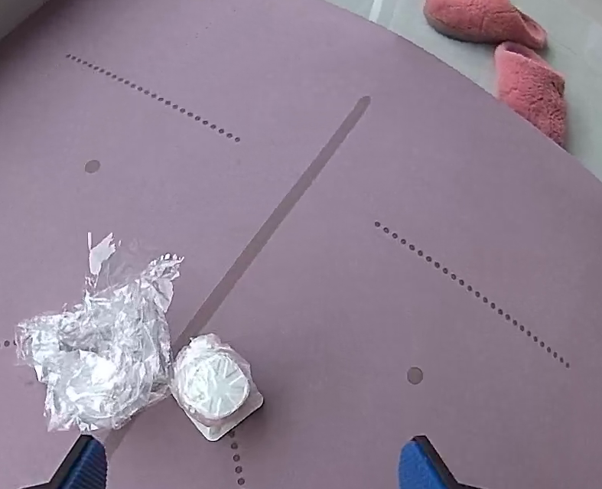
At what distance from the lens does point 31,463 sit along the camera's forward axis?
0.337m

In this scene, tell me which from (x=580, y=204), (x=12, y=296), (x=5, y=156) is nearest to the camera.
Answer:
(x=12, y=296)

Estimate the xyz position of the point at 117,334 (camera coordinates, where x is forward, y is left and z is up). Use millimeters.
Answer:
(333, 139, -66)

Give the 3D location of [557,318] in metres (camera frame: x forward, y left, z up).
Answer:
(0.476, -0.294, -0.073)

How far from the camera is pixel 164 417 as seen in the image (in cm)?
37.6

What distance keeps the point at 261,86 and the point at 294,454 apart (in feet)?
1.303

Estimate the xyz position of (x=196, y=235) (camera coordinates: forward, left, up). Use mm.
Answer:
(449, 100, 10)

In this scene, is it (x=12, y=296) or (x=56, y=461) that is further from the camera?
(x=12, y=296)

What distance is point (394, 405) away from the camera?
0.412 m

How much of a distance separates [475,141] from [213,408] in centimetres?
41.6

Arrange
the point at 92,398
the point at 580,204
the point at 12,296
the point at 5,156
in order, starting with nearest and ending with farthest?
1. the point at 92,398
2. the point at 12,296
3. the point at 5,156
4. the point at 580,204

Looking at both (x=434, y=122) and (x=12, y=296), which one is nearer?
(x=12, y=296)

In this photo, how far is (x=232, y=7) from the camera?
555 millimetres

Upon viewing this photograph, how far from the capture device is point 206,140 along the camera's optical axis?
0.493 m

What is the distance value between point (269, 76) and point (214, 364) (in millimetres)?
350

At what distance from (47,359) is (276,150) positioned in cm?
31.0

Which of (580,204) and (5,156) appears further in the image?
(580,204)

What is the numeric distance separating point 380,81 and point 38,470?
55.1 centimetres

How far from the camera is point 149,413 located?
0.376m

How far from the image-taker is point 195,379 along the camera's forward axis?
332mm

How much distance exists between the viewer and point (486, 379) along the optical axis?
1.430 ft

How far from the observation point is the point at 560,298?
48.6 centimetres

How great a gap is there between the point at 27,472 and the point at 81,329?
154mm
